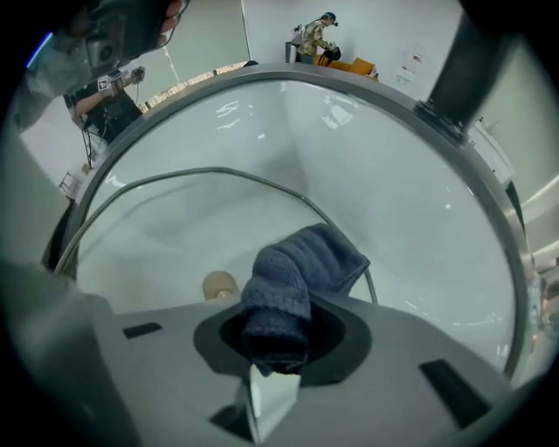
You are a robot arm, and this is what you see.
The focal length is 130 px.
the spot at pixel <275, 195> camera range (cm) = 19
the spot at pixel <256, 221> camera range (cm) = 18
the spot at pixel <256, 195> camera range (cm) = 18
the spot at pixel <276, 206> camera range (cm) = 19
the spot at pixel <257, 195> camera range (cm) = 18
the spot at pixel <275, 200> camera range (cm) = 19
